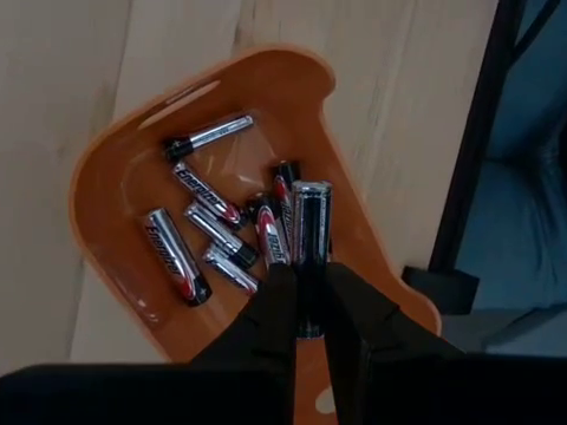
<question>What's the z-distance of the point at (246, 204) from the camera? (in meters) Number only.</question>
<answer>0.186</answer>
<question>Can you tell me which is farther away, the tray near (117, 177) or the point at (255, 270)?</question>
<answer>point at (255, 270)</answer>
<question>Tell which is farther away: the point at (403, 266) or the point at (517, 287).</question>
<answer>point at (517, 287)</answer>
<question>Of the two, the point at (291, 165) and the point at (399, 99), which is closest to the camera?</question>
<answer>point at (291, 165)</answer>
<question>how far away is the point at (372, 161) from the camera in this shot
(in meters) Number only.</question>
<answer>0.218</answer>
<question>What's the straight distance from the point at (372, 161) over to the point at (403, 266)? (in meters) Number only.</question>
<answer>0.069</answer>
